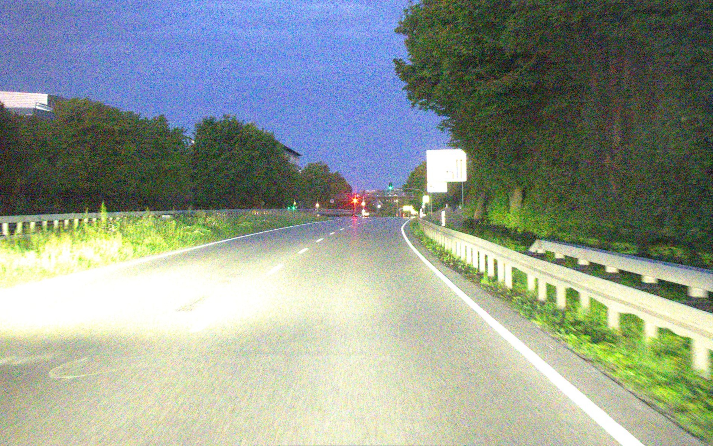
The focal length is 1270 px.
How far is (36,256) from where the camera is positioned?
26737 mm

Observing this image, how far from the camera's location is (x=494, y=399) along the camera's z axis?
967cm

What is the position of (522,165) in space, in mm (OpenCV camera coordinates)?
(5811, -1829, 43861)

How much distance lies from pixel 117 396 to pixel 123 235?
1151 inches

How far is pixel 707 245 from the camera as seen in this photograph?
1873cm

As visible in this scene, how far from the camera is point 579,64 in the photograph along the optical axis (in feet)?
95.4

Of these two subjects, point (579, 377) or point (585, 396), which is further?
point (579, 377)

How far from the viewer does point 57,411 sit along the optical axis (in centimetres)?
914

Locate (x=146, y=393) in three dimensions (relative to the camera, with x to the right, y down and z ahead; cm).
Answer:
(-162, 136, 995)

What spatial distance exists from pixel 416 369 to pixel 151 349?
9.90 ft

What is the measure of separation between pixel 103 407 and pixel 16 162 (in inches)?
2443

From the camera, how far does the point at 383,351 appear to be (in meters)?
12.8

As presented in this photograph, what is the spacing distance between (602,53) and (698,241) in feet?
22.7

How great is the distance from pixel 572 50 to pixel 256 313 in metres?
11.2

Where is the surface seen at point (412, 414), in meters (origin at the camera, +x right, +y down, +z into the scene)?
(0.41, 1.38, 9.00)

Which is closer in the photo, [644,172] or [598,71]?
[644,172]

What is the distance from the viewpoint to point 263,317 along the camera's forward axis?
16533 mm

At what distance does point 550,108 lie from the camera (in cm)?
3163

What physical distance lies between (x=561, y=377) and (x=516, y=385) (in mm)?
618

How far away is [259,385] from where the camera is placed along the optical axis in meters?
10.4

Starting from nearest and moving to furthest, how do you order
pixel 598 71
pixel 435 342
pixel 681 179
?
pixel 435 342, pixel 681 179, pixel 598 71

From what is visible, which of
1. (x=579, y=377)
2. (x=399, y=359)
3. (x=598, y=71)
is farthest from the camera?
(x=598, y=71)

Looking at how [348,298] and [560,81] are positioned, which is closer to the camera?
[348,298]
